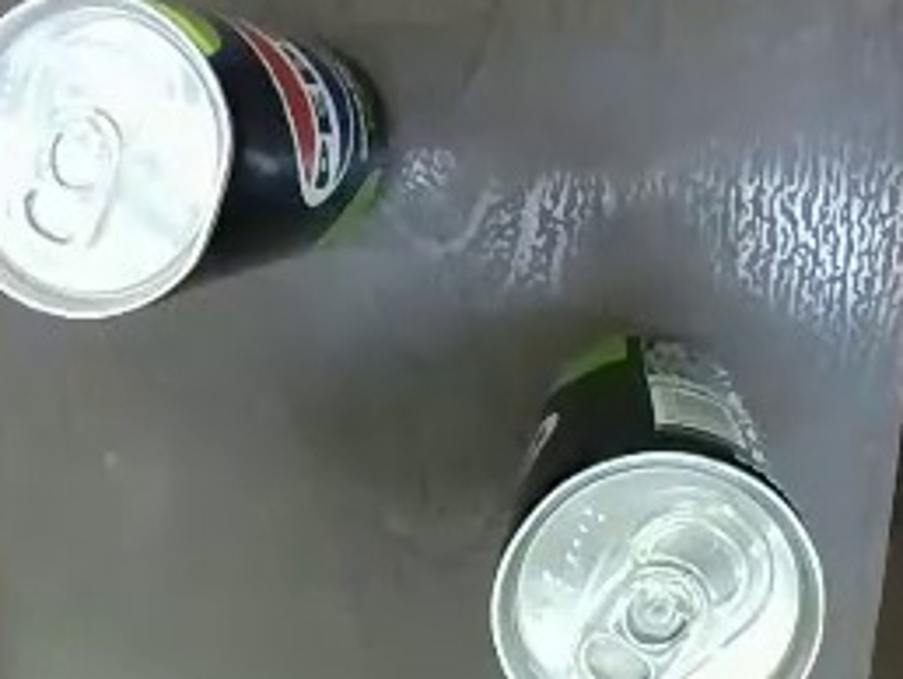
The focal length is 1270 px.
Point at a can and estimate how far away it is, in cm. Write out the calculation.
Pixel: (134, 145)
Edge pixels: (161, 1), (161, 299)
Span in the image = 299 - 1 = 298 px
Physical span ~ 4.6 cm
Distance = focal length * physical span / span in the image = 1270 * 4.6 / 298 = 19.6 cm
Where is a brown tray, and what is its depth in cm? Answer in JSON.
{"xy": [687, 12], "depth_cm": 28.8}
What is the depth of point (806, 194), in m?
0.29
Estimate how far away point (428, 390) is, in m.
0.31
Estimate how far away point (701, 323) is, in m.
0.30
